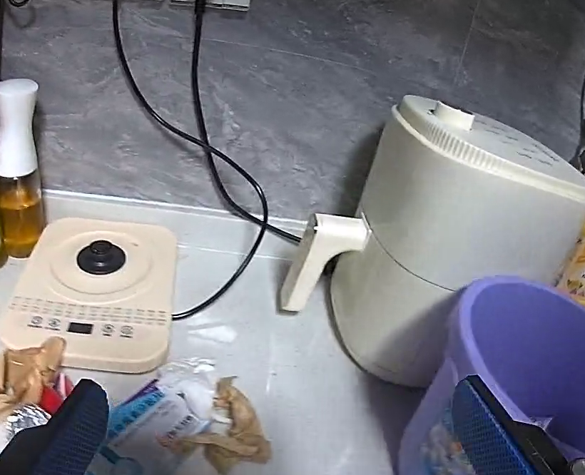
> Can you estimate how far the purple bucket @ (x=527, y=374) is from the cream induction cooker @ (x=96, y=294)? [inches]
It comes to 17.0 inches.
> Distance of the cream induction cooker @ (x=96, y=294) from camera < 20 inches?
yep
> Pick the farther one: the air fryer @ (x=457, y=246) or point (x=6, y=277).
I think point (x=6, y=277).
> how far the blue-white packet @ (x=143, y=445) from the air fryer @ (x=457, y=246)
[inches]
Around 11.6 inches.
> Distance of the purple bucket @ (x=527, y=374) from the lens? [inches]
14.3 inches from the camera.
